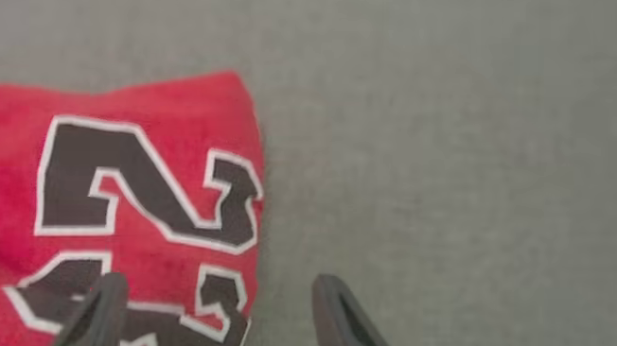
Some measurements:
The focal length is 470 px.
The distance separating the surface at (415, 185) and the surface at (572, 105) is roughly 3.4 inches.
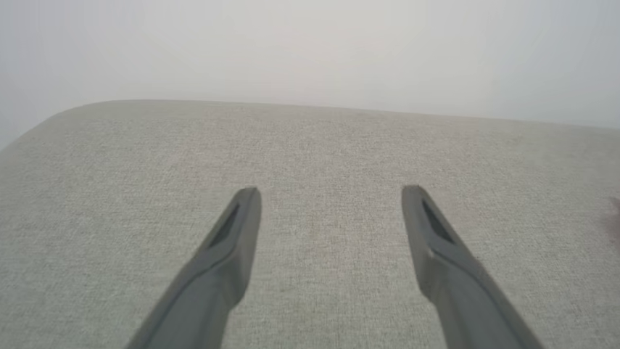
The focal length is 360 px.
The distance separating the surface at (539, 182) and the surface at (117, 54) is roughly 26.3 inches.
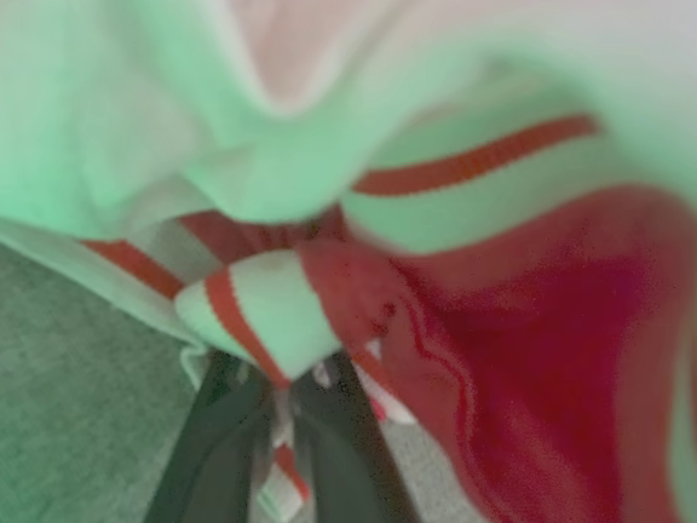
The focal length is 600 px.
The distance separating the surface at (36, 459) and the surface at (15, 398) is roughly 0.4 inches.
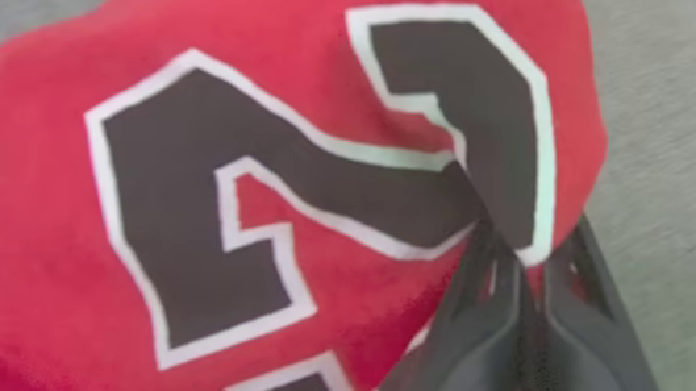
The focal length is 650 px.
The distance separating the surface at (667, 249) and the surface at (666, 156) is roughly 1.1 inches.
